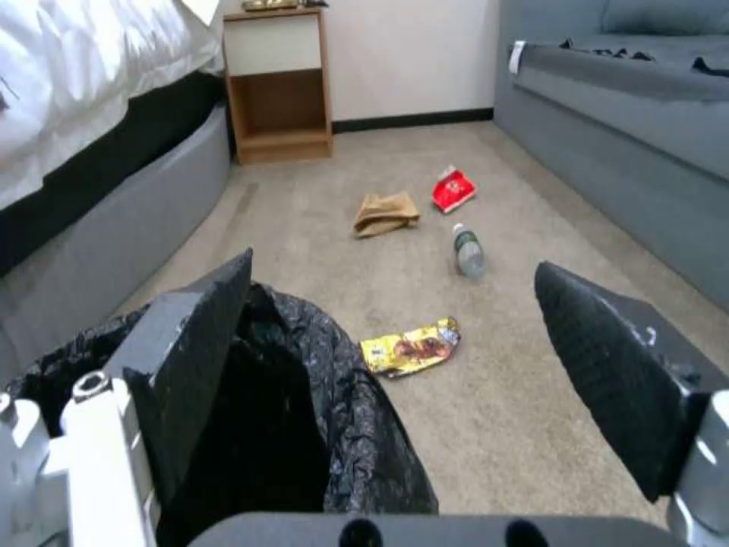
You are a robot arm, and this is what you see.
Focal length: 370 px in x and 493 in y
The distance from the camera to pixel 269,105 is 1.712 m.
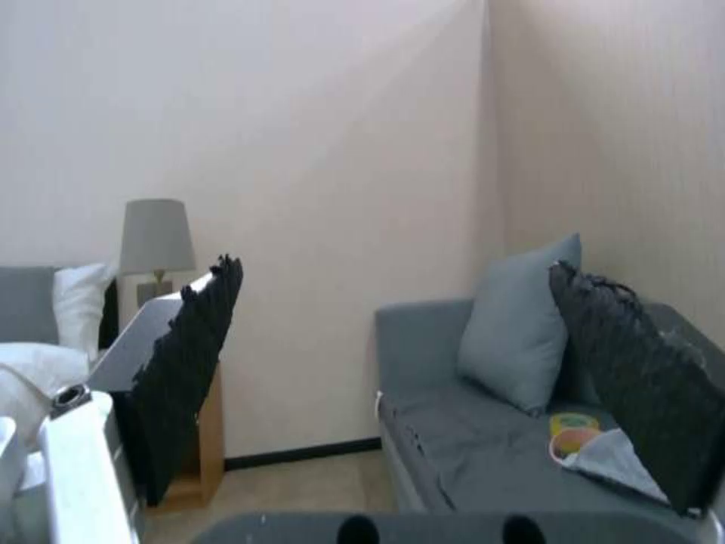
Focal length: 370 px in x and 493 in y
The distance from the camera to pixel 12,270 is 1.539 m.
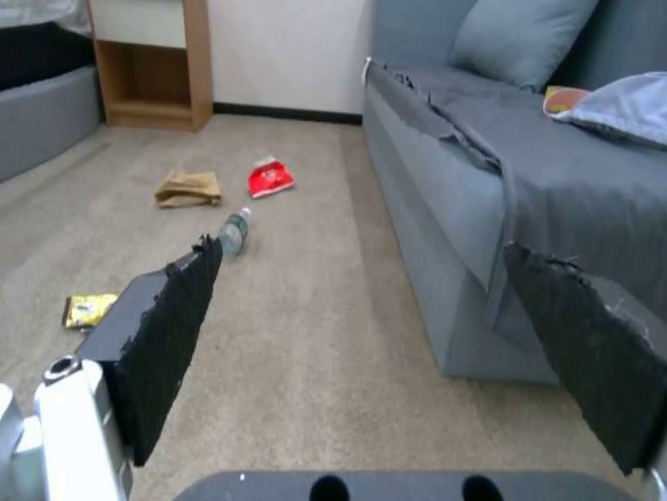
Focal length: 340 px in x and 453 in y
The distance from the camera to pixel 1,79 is 1.033 m.
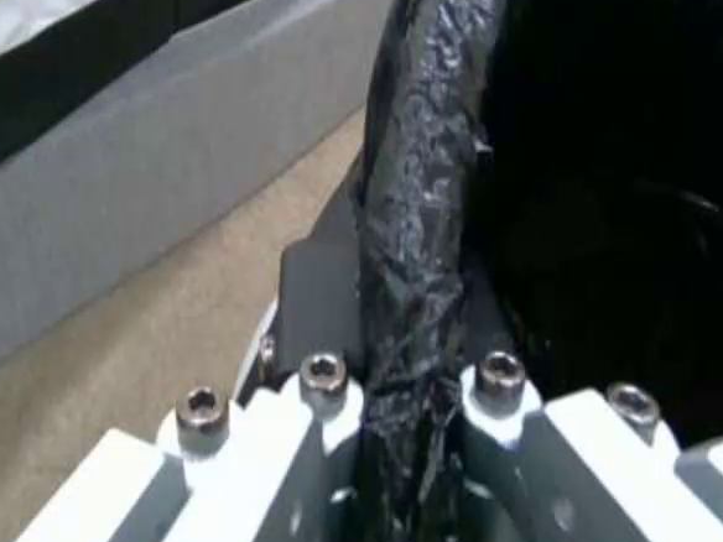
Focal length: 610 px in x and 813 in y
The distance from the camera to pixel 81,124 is 0.488 m.
